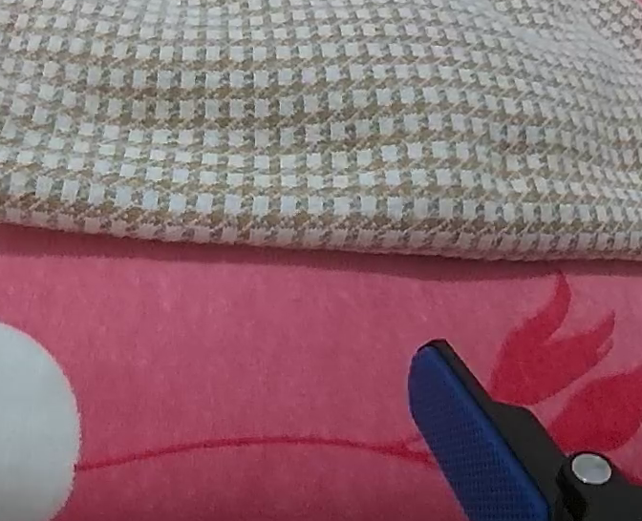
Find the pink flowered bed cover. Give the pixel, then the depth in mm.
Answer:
[172, 393], 207 mm

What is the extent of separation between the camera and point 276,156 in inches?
10.04

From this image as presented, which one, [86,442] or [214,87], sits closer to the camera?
[86,442]

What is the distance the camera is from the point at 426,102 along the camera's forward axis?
0.261 m

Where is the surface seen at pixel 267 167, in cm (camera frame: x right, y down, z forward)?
(-2.2, -4.0, 25.0)

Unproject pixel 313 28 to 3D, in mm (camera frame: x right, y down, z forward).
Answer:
(0, -112, 272)

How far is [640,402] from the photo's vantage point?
0.814ft

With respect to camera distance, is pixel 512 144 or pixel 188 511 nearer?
pixel 188 511

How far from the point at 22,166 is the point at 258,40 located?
4.94 inches

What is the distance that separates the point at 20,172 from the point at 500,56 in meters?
0.238

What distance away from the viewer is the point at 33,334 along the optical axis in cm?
20.4

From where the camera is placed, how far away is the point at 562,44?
0.325 m

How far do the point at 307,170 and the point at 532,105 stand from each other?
0.122m

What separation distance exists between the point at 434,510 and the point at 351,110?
0.173m

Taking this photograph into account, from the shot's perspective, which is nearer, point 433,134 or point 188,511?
point 188,511

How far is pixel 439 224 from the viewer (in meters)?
0.248

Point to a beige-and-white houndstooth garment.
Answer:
(325, 78)

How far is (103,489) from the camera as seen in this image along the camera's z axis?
191mm

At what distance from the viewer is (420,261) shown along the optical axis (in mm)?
262
